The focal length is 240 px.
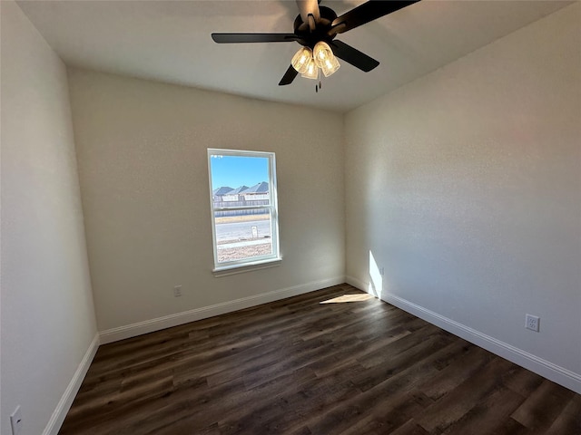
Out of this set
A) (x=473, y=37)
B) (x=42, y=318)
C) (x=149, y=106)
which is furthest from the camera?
(x=149, y=106)

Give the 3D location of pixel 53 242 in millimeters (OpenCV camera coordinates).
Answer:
(-1608, 169, 1658)

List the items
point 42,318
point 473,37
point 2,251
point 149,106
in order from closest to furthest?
point 2,251, point 42,318, point 473,37, point 149,106

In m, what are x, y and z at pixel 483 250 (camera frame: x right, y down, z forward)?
(1.68, 0.29, 2.14)

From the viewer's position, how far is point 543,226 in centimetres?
179

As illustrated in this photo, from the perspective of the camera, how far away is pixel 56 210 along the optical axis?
175 centimetres

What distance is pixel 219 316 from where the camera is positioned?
286cm

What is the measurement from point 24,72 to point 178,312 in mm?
2299

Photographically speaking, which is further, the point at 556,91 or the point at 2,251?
the point at 556,91

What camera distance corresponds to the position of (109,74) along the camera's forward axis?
2.26m

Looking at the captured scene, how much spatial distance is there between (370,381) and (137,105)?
3.16 meters

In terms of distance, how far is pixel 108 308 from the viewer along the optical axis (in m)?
2.39

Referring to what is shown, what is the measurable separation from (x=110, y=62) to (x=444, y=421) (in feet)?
11.8

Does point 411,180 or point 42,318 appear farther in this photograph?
point 411,180

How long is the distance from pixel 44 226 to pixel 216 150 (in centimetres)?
165

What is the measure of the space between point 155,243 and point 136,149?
0.95m

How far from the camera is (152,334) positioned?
99.6 inches

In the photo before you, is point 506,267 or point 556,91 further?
point 506,267

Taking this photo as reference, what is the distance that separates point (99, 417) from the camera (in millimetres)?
1592

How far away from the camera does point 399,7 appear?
1120 mm

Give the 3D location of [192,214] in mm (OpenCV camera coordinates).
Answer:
(-1069, -35, 2682)

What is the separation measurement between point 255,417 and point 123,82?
299 cm

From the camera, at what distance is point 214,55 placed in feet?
6.63
